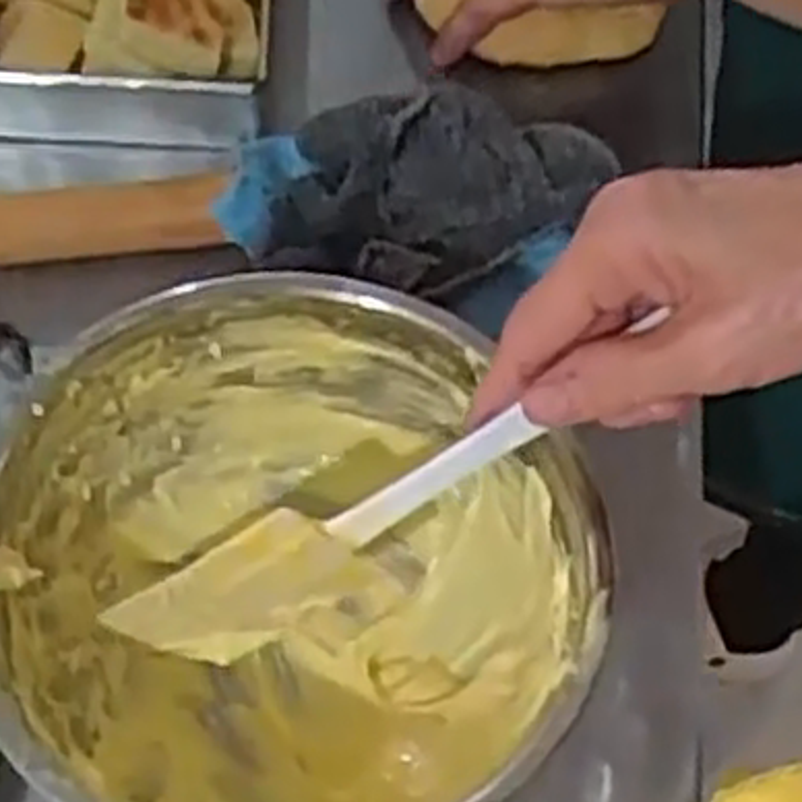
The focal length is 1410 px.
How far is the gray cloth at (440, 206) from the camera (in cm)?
56.6
